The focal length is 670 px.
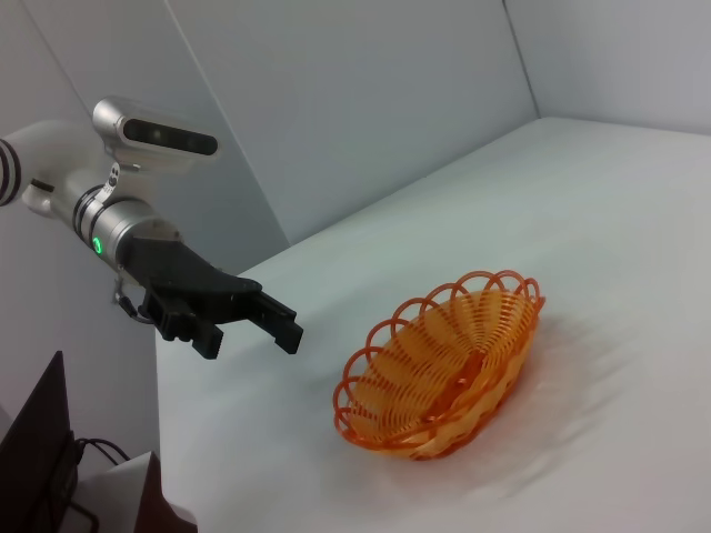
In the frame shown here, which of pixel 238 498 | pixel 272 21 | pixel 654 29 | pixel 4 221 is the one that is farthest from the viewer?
pixel 4 221

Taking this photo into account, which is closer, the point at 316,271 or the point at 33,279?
the point at 316,271

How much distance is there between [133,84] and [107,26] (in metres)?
0.098

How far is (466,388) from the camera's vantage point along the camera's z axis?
45.2 centimetres

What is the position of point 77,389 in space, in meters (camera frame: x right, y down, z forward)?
(-0.540, 0.229, 1.283)

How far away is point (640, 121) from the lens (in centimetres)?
76.1

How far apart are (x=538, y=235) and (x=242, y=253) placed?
0.767 meters

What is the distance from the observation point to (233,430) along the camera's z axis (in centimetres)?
55.1

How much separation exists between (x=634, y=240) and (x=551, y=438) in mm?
226

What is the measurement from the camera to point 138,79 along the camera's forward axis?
3.729 ft

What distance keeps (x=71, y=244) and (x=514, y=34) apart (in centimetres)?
81.8

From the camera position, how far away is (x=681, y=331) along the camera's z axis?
0.429m

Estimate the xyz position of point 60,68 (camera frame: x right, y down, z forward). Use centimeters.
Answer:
(-48.8, -32.3, 109.8)

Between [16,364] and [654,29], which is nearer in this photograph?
[654,29]

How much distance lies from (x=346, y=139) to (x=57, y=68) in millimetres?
534

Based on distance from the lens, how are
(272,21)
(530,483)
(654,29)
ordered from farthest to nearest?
(272,21), (654,29), (530,483)

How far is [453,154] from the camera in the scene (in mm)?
944

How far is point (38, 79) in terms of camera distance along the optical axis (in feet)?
3.591

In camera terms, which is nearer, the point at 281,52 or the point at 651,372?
the point at 651,372

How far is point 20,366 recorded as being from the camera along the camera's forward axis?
48.78 inches

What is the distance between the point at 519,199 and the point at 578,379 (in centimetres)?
32.8

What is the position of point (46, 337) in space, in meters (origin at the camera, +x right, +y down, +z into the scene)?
(-0.576, 0.125, 1.235)

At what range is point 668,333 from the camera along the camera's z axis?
43.2 centimetres
